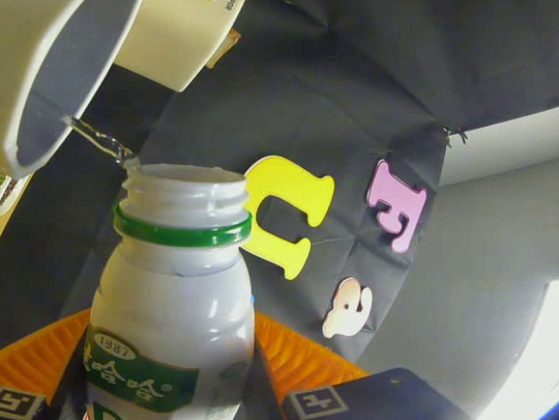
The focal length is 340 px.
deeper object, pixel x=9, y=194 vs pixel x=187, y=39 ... pixel x=187, y=39
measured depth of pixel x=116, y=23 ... 0.09 meters
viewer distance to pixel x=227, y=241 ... 0.09 meters
